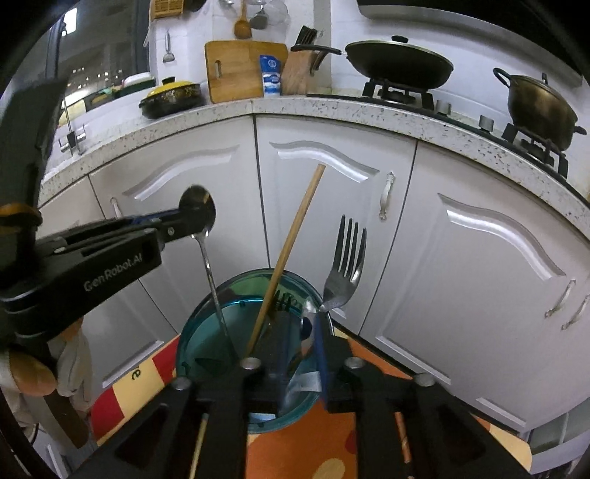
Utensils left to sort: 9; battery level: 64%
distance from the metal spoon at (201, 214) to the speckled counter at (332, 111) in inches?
Straight line: 14.6 in.
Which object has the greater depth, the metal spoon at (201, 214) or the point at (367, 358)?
the point at (367, 358)
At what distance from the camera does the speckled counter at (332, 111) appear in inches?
Roughly 14.7 in from the viewpoint.
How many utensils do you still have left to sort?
9 utensils
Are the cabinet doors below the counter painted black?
No, they're white.
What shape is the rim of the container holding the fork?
Round
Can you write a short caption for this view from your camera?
A robot gripper faces a teal container of utensils in a kitchen with white cabinets.
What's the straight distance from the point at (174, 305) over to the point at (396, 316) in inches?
Somewhere around 27.1 in.
